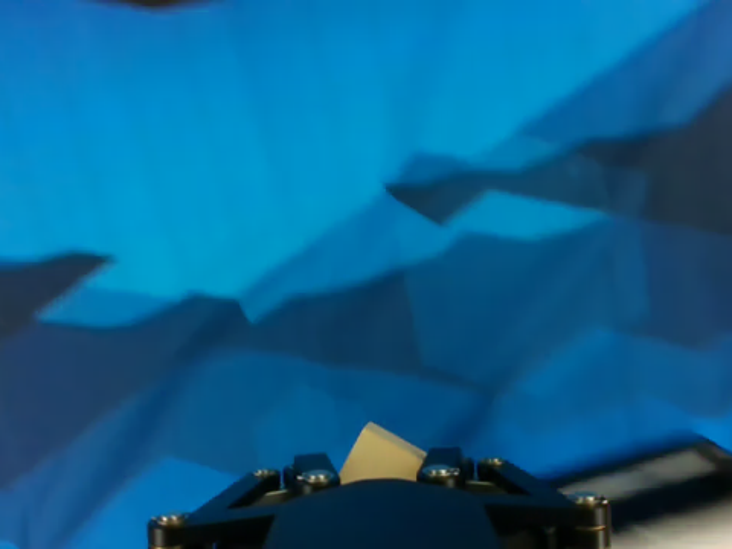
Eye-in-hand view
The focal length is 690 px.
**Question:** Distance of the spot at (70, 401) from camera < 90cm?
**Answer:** Yep.

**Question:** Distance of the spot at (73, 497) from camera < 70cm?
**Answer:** Yep.

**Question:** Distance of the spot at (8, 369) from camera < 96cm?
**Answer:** Yep.

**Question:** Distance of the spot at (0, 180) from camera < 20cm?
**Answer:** Nope.

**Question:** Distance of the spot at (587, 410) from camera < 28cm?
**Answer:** Nope.

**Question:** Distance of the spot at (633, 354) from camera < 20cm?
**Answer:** Nope.

